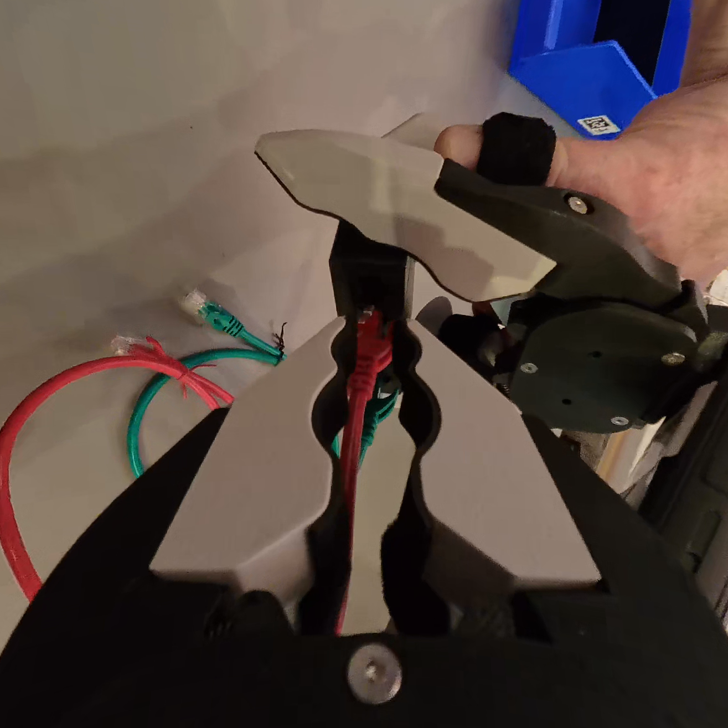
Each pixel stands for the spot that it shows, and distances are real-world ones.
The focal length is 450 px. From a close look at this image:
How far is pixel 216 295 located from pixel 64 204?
0.300ft

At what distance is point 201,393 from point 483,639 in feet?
0.851

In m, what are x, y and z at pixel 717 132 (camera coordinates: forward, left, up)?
(0.131, -0.105, 0.069)

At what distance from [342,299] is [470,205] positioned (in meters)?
0.055

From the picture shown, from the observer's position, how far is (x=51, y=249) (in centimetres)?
23.7

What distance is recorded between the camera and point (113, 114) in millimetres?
243

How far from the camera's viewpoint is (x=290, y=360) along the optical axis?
11.0 cm

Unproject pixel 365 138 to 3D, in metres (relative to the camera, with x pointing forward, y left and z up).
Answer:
(0.124, 0.000, 0.063)

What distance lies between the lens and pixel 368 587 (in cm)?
42.7

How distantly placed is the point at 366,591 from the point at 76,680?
417 millimetres

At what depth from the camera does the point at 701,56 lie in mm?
151

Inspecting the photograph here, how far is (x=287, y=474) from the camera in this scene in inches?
3.13

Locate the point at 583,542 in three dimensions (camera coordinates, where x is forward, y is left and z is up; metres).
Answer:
(0.068, -0.034, -0.027)

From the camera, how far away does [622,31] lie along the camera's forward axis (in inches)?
18.28

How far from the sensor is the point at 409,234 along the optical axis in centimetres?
13.0

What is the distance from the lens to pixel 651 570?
0.209ft
